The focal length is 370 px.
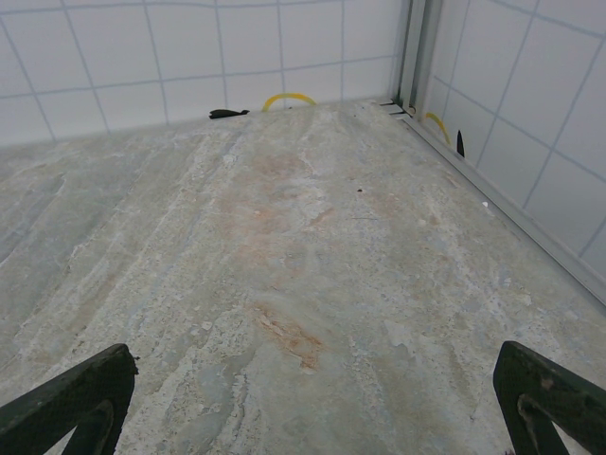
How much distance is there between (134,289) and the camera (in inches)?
9.41

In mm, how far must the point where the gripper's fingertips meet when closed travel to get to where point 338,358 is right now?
112

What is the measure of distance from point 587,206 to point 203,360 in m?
0.317

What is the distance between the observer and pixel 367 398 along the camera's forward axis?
0.184m

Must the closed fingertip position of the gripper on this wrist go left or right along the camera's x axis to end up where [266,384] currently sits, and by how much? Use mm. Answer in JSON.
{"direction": "left", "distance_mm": 23}

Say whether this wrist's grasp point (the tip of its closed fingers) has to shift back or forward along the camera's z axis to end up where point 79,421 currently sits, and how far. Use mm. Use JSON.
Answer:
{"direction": "back", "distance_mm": 21}

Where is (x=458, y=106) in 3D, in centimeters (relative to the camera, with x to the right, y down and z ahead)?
(18.0, -14.3, 43.6)

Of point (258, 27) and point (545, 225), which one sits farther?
point (258, 27)

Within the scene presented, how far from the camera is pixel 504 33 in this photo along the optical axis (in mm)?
349

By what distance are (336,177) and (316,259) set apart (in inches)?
4.05

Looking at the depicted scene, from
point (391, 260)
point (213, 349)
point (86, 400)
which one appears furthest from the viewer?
point (391, 260)

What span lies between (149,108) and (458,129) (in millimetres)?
374

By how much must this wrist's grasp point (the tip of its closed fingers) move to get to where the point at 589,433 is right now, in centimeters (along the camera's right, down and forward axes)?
(4.7, 0.1, -3.1)

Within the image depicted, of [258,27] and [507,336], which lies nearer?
[507,336]

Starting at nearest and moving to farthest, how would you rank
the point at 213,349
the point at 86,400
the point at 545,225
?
the point at 86,400
the point at 213,349
the point at 545,225

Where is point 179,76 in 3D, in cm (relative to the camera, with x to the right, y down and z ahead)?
(-14.9, -17.8, 43.1)

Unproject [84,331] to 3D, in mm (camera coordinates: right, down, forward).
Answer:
(-130, 61, 216)

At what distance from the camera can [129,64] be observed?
410 millimetres

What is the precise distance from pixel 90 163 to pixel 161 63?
144 mm

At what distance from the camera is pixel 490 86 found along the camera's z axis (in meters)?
0.380

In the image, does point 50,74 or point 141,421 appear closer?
point 141,421

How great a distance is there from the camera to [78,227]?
11.28 inches

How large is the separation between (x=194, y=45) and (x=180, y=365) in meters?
0.358

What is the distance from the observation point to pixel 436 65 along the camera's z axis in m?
0.461

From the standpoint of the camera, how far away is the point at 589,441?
6.4 cm

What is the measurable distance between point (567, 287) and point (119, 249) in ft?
1.000

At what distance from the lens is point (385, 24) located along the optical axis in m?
0.454
